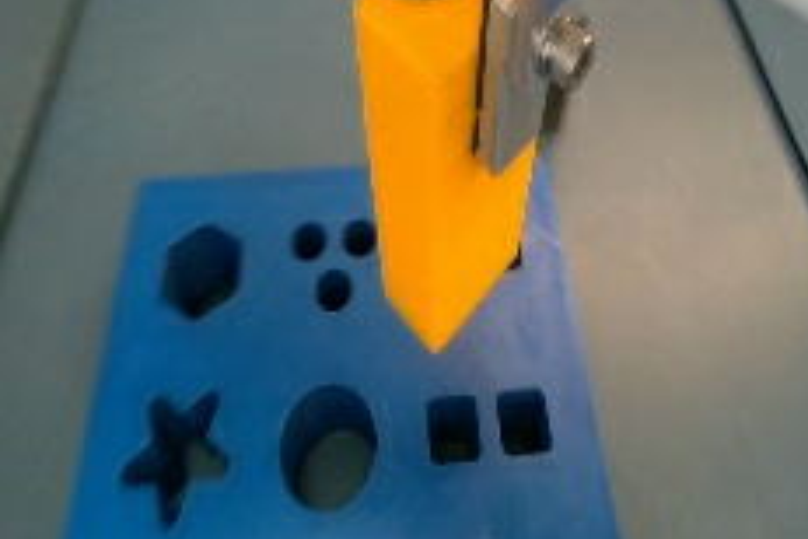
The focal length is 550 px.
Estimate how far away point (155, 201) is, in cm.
29.5
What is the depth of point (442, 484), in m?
0.238
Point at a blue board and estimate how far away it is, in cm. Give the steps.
Location: (253, 323)
Edges: (92, 414), (592, 414)
Size in the image = 592 - 92 = 500 px
Physical size ≈ 22.7 cm
Distance from the camera = focal length · physical size / size in the image = 550 · 22.7 / 500 = 25.0 cm
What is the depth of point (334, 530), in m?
0.227
